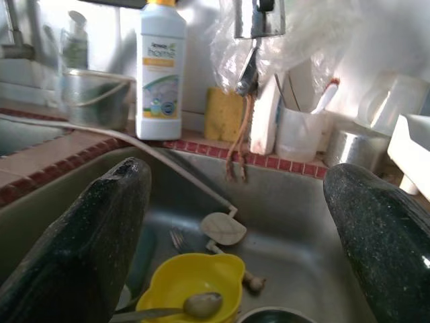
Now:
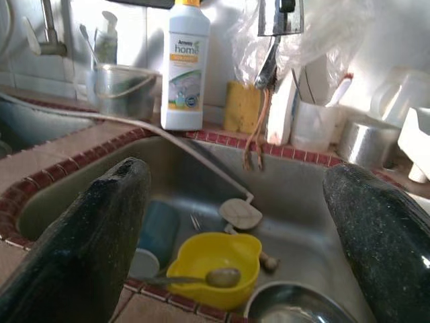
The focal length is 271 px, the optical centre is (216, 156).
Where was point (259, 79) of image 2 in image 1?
[239, 84]
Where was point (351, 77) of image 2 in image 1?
[337, 83]
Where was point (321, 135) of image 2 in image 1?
[307, 144]
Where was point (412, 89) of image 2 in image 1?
[400, 94]
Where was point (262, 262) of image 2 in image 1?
[246, 282]
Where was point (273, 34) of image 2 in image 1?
[251, 36]
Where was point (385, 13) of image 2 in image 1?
[371, 15]
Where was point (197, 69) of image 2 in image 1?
[174, 74]
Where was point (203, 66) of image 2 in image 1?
[180, 71]
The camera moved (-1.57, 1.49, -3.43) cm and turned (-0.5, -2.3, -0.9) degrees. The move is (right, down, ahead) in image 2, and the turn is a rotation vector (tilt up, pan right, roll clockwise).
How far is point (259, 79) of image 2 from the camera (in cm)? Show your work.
In image 1: (239, 84)
Lens distortion: small
Corrected for the turn = (239, 84) rotated by (0.5, 2.3, 0.9) degrees = (251, 82)
Parallax in x = 251 - 259 = -8 px, too small to triangulate
Estimated depth ≈ 43.9 cm
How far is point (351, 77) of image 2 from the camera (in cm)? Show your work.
In image 1: (337, 83)
Lens distortion: small
Corrected for the turn = (337, 83) rotated by (0.5, 2.3, 0.9) degrees = (352, 81)
Parallax in y = 81 - 77 = 4 px, too small to triangulate
Estimated depth ≈ 39.6 cm
